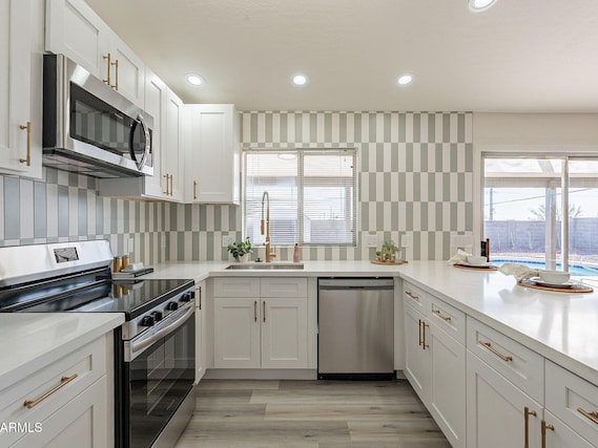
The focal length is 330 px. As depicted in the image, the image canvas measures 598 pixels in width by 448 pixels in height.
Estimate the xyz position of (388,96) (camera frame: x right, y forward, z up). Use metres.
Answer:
(0.82, 3.03, 1.17)

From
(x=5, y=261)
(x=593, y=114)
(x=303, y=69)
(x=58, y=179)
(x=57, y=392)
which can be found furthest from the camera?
(x=593, y=114)

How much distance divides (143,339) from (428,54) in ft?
8.75

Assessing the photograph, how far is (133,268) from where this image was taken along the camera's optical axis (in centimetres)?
225

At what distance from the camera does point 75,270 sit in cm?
184

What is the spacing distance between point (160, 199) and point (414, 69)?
2263mm

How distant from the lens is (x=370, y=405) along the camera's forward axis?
2322 mm

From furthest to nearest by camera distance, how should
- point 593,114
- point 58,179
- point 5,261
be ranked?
point 593,114
point 58,179
point 5,261

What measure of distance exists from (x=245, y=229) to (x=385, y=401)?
1.95 m

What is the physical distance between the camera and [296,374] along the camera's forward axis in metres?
2.72

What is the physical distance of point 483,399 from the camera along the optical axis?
1.39m

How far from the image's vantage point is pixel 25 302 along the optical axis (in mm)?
1488

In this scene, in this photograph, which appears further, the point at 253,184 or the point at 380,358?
the point at 253,184

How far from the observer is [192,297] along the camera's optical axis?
214 centimetres

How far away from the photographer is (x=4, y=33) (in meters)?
1.15

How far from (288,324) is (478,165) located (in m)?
2.43

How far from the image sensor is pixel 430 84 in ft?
9.41

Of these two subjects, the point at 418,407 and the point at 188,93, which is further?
the point at 188,93

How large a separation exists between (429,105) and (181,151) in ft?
7.67

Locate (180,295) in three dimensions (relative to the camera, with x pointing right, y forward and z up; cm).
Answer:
(-69, 195, -42)

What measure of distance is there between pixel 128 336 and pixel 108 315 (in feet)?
0.38

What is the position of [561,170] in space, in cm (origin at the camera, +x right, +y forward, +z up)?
(269, 339, 55)
